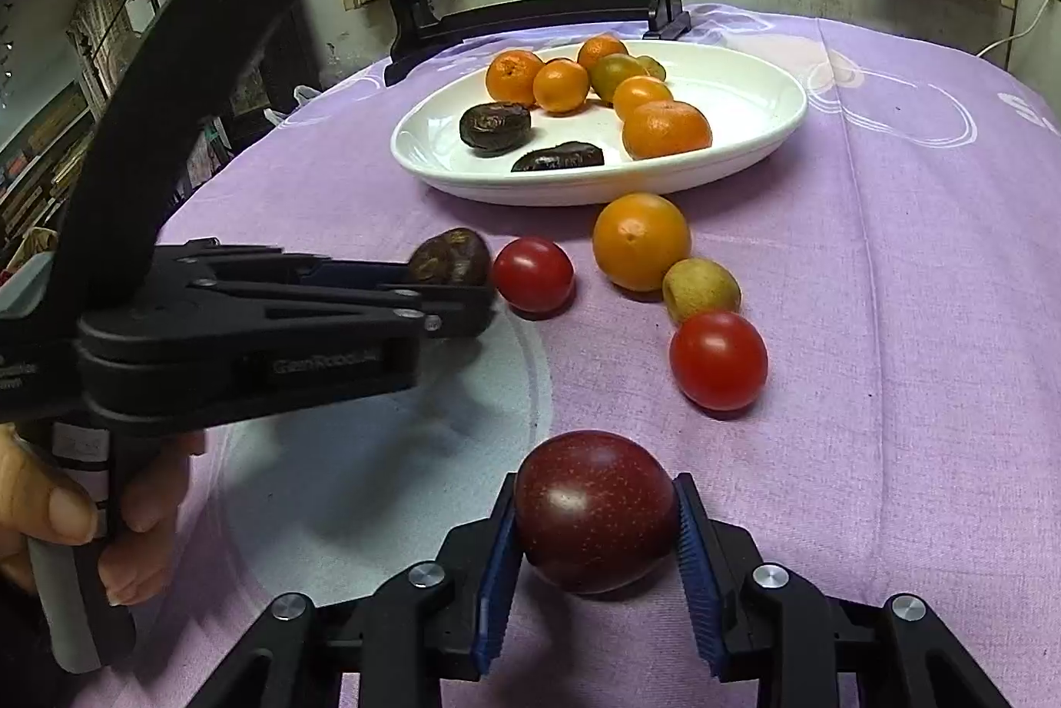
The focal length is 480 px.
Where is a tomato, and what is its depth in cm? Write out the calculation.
Pixel: (719, 358)
Opposite edges: (718, 310), (718, 410)
Size in pixels = 410 - 310 = 100 px
Actual size ~ 2.9 cm
Distance from the camera = focal length * actual size / size in pixels = 480 * 2.9 / 100 = 13.9 cm
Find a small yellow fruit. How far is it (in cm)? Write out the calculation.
Pixel: (697, 285)
Opposite edges: (663, 295), (734, 280)
Size in pixels = sqrt((734 - 663)**2 + (295 - 280)**2) = 73 px
Actual size ~ 2.5 cm
Distance from the camera = focal length * actual size / size in pixels = 480 * 2.5 / 73 = 16.4 cm
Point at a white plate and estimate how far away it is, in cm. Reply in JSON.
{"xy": [753, 101], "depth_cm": 26.5}
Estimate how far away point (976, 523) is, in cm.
10.3
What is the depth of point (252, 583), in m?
0.121
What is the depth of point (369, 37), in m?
1.110
